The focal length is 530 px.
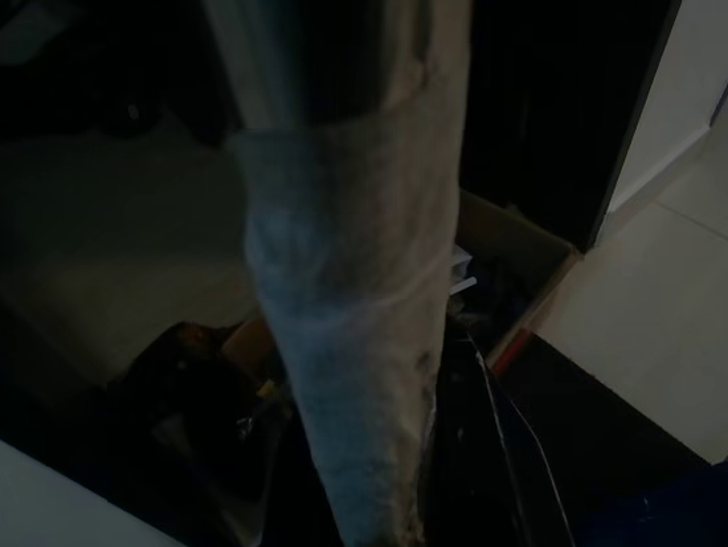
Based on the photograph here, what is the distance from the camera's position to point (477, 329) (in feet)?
2.463

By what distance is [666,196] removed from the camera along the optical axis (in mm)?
952

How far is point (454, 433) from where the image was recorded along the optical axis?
0.067m

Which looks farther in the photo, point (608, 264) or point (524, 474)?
point (608, 264)

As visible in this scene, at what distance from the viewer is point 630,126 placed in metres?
0.718

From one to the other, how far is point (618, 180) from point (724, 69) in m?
0.268

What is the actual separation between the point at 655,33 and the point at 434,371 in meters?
0.706

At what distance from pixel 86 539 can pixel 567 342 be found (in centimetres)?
66.6

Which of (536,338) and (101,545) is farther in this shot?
(536,338)

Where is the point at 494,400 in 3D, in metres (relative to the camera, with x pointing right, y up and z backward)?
(0.017, -0.017, -0.071)

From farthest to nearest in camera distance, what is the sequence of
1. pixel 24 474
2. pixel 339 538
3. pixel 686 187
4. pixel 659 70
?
1. pixel 686 187
2. pixel 659 70
3. pixel 24 474
4. pixel 339 538

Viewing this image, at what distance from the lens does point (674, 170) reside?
0.947 m

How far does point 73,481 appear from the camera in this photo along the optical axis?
0.423m

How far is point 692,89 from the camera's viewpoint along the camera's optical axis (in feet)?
2.651

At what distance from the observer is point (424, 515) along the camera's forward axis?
6.5 cm

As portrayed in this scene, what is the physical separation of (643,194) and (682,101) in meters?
0.165

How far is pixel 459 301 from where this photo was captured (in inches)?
31.10

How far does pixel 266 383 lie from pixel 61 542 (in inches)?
11.60

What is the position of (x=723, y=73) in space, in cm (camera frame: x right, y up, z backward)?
(57.9, 32.2, -85.4)

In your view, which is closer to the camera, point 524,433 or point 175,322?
point 524,433

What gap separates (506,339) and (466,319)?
0.110 m

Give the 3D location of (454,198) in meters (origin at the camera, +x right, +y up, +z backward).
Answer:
(0.010, 0.008, -0.060)

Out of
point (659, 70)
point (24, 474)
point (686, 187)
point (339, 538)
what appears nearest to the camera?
point (339, 538)
